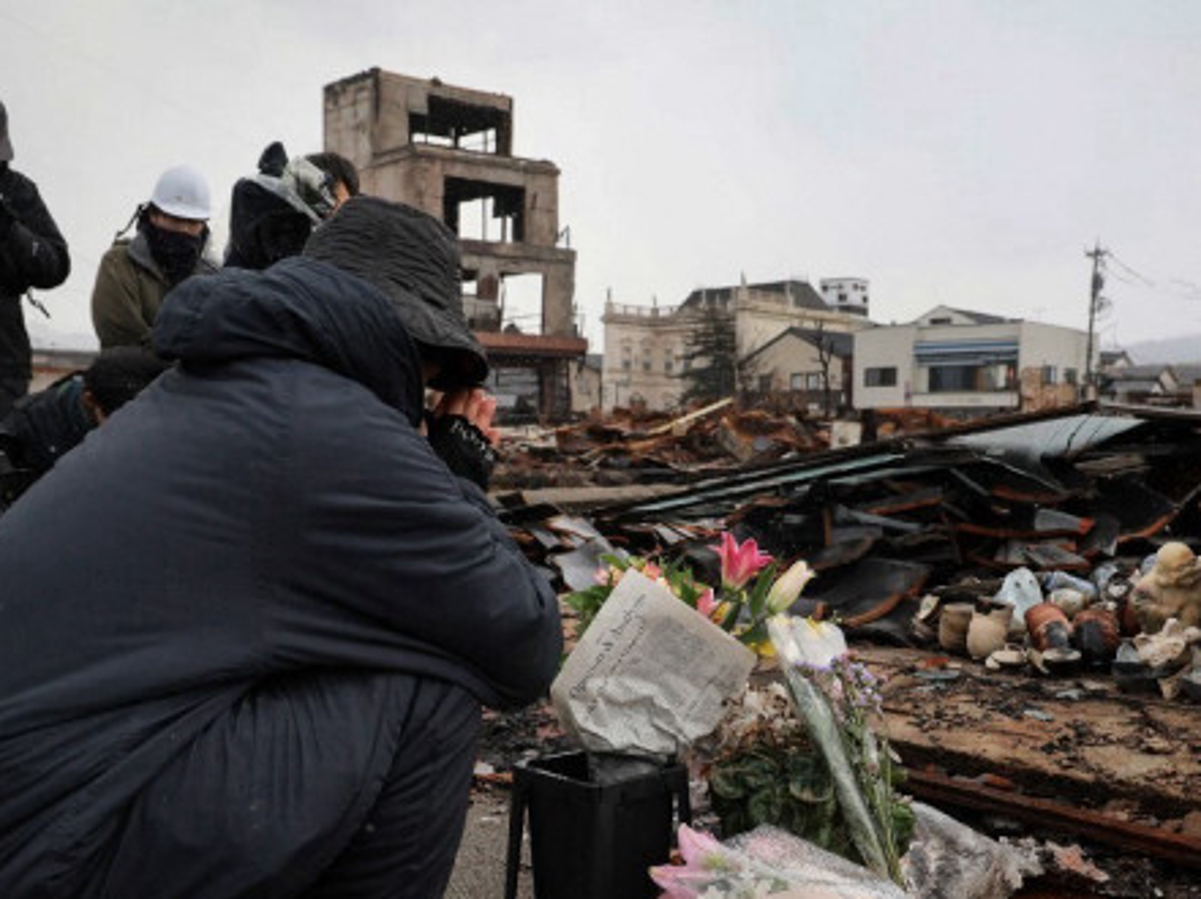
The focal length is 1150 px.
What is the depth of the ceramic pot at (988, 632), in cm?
540.2
